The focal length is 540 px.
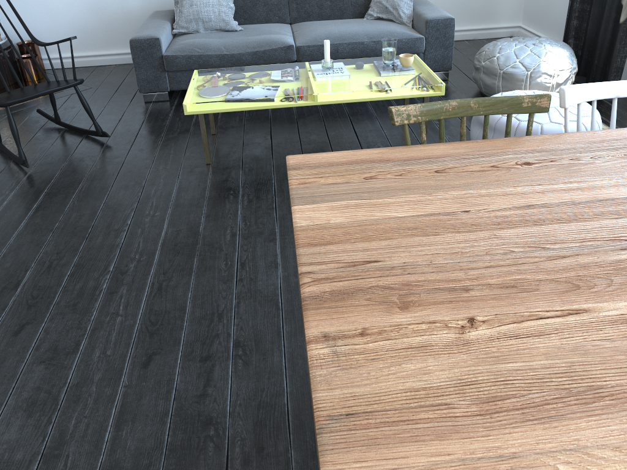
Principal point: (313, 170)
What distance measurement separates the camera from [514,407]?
75 centimetres

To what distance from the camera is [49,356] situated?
1.83 m

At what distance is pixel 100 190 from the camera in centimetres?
285

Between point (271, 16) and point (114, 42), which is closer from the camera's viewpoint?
point (271, 16)

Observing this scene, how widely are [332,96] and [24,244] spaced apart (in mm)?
1663

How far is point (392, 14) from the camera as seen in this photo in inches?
171

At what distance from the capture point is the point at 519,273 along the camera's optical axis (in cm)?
100

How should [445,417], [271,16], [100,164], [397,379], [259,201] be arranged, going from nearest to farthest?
[445,417] < [397,379] < [259,201] < [100,164] < [271,16]

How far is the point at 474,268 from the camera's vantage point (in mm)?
1022

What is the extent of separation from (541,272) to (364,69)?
11.6m

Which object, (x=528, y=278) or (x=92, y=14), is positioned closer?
(x=528, y=278)

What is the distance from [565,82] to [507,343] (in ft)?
10.3

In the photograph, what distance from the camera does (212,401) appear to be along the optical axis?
164cm

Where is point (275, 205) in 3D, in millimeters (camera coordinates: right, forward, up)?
(-187, 2679, -172)

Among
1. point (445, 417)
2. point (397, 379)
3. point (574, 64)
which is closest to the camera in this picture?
point (445, 417)

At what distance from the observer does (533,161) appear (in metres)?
1.39

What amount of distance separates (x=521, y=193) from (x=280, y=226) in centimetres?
139

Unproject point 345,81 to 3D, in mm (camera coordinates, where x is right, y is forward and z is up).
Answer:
(718, 12043, 1990)

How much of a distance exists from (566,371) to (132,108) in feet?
12.0

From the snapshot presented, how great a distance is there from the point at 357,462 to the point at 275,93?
1130 cm

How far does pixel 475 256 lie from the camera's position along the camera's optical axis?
3.46ft

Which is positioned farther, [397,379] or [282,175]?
[282,175]

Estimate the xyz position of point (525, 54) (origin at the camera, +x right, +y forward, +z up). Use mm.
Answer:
(1390, 3542, 766)
